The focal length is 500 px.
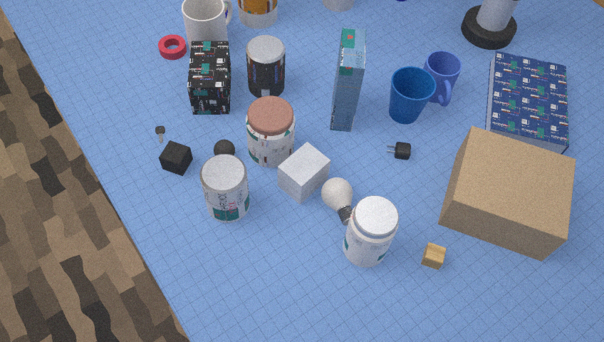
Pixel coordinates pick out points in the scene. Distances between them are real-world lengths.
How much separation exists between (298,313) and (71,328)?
42.13 inches

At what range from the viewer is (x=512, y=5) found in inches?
40.61

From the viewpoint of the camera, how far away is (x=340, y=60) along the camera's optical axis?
2.708 ft

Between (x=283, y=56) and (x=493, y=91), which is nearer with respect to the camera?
(x=283, y=56)

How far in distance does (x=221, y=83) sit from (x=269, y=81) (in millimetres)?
95

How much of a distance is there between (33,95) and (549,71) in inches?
74.05

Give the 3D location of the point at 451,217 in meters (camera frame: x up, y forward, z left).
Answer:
(-0.079, 0.834, -0.251)

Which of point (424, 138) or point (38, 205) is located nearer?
point (424, 138)

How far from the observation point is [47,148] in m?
1.878

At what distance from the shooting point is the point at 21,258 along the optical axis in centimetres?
164.4

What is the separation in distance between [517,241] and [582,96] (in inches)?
16.82

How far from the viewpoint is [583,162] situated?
3.125 feet

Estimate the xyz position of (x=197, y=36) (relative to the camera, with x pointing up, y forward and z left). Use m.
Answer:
(0.270, 0.996, 0.210)

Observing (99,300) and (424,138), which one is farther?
(99,300)

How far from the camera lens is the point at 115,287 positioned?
160.6cm

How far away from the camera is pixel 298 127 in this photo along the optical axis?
966 mm

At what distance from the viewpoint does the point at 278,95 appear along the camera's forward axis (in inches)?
39.25
